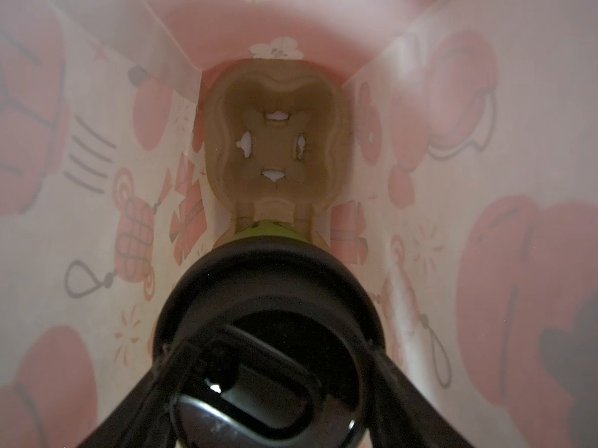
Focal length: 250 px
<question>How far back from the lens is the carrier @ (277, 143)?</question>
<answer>Approx. 18.2 centimeters</answer>
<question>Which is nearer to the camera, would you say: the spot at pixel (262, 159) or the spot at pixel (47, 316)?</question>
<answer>The spot at pixel (47, 316)</answer>
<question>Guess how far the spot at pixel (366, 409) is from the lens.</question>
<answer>Approx. 8.2 centimeters</answer>
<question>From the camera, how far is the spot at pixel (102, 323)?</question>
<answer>Approx. 8.8 centimeters</answer>
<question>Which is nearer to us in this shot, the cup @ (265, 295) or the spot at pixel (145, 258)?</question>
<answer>The cup @ (265, 295)</answer>
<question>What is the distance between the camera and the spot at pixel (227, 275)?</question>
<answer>Approx. 8.1 centimeters</answer>
